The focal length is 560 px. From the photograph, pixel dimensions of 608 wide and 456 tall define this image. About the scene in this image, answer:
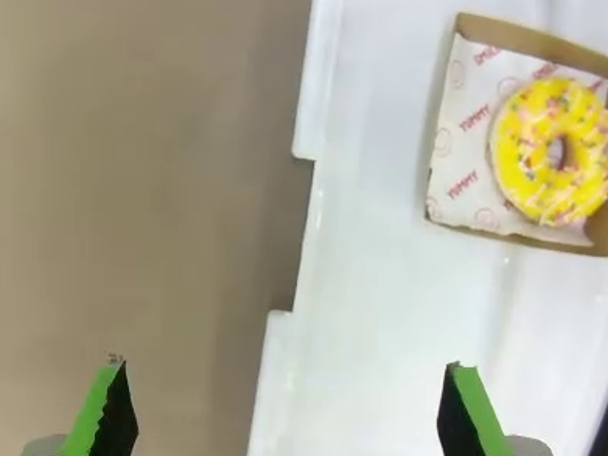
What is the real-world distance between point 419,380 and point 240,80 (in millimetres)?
243

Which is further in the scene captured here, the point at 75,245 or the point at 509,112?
the point at 75,245

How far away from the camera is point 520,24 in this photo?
0.350 metres

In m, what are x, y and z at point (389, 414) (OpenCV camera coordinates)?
(0.064, 0.137, 0.398)

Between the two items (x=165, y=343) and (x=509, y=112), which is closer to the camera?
(x=509, y=112)

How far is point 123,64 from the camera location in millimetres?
351

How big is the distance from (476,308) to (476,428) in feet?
0.945

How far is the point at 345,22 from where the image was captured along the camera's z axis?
1.131 feet

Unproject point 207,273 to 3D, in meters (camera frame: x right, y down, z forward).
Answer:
(-0.065, 0.031, 0.379)

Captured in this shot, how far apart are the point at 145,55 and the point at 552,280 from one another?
325mm

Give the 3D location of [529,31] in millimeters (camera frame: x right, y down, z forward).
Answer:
(146, -124, 328)

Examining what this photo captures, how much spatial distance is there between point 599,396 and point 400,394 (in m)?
0.172

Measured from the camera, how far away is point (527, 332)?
0.390 metres

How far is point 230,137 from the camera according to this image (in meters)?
0.364

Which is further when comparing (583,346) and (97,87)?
(583,346)

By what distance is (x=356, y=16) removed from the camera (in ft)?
1.130

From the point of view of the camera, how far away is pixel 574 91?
33.0 cm

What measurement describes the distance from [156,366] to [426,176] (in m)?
0.231

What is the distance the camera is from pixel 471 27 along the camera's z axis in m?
0.335

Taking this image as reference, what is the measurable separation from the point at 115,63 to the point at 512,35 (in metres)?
0.261

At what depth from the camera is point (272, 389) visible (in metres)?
0.372
